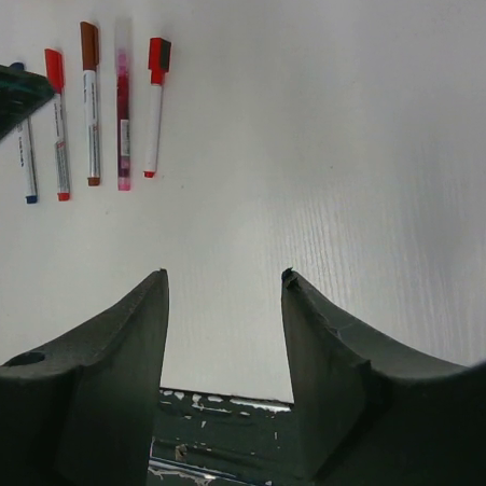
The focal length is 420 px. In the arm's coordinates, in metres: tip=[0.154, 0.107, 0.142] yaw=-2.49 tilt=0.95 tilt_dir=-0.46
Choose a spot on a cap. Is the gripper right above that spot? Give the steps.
Cap: pixel (89, 30)
Spot straight below the gripper: (338, 241)
Offset right in the image ≈ -0.215 m
Offset up in the image ≈ 0.170 m
Image right, in the arm's axes = (cos(yaw), sin(yaw)) = (cos(-2.49), sin(-2.49)) = (-0.795, -0.606)
Image up, in the arm's axes = (-sin(yaw), cos(yaw)) = (0.606, -0.795)
Move = offset right × image right + offset up × image up = -0.215 × (-0.795, -0.606) + 0.170 × (0.606, -0.795) = (0.274, -0.005) m
New position = tip + move = (0.154, 0.107) + (0.274, -0.005) = (0.428, 0.102) m
Distance to move = √(0.274² + (-0.005)²) = 0.274 m
Lined up (within 0.02 m)? 0.274 ≥ 0.02, so no
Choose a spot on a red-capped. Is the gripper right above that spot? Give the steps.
Red-capped: pixel (161, 49)
Spot straight below the gripper: (338, 241)
Offset right in the image ≈ -0.134 m
Offset up in the image ≈ 0.140 m
Image right, in the arm's axes = (cos(yaw), sin(yaw)) = (cos(-2.49), sin(-2.49)) = (-0.795, -0.606)
Image up, in the arm's axes = (-sin(yaw), cos(yaw)) = (0.606, -0.795)
Move = offset right × image right + offset up × image up = -0.134 × (-0.795, -0.606) + 0.140 × (0.606, -0.795) = (0.191, -0.030) m
New position = tip + move = (0.154, 0.107) + (0.191, -0.030) = (0.345, 0.077) m
Distance to move = √(0.191² + (-0.030)²) = 0.193 m
Lined up (within 0.02 m)? 0.193 ≥ 0.02, so no
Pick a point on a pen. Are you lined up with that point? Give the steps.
Pen: pixel (53, 57)
Spot straight below the gripper: (338, 241)
Offset right in the image ≈ -0.264 m
Offset up in the image ≈ 0.156 m
Image right, in the arm's axes = (cos(yaw), sin(yaw)) = (cos(-2.49), sin(-2.49)) = (-0.795, -0.606)
Image up, in the arm's axes = (-sin(yaw), cos(yaw)) = (0.606, -0.795)
Move = offset right × image right + offset up × image up = -0.264 × (-0.795, -0.606) + 0.156 × (0.606, -0.795) = (0.304, 0.036) m
New position = tip + move = (0.154, 0.107) + (0.304, 0.036) = (0.458, 0.143) m
Distance to move = √(0.304² + 0.036²) = 0.306 m
Lined up (within 0.02 m)? 0.306 ≥ 0.02, so no
